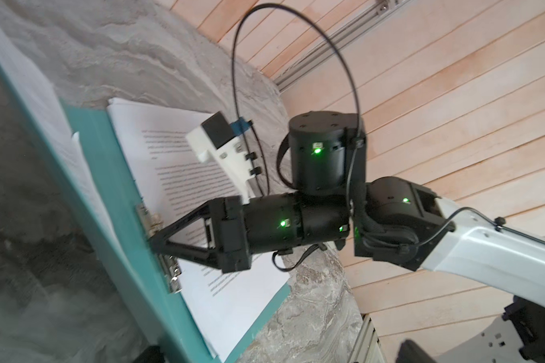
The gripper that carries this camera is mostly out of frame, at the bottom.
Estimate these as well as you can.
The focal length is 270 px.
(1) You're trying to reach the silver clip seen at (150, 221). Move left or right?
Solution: Left
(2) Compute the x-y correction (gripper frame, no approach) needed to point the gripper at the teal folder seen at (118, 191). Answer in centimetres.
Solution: Left: 16.5 cm and down: 2.7 cm
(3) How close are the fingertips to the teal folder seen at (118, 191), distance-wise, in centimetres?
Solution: 25.7 cm
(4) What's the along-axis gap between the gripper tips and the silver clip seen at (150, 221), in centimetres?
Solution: 19.9 cm
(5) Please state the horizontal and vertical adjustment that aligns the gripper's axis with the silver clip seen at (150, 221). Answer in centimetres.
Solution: Left: 14.0 cm and down: 6.3 cm
